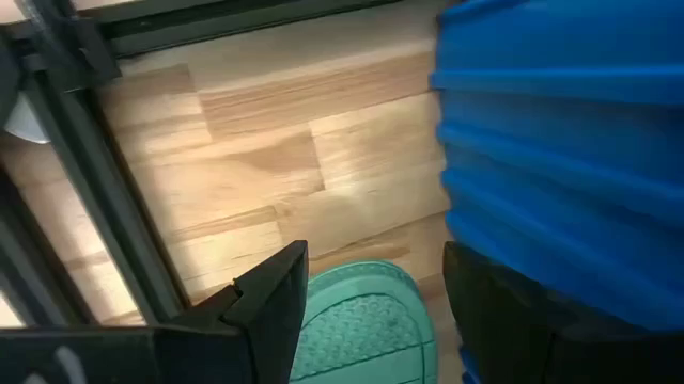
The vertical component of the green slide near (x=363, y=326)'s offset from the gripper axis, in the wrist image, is 6 cm down.
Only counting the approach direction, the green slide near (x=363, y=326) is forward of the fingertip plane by 4 cm.
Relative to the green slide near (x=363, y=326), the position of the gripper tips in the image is higher.
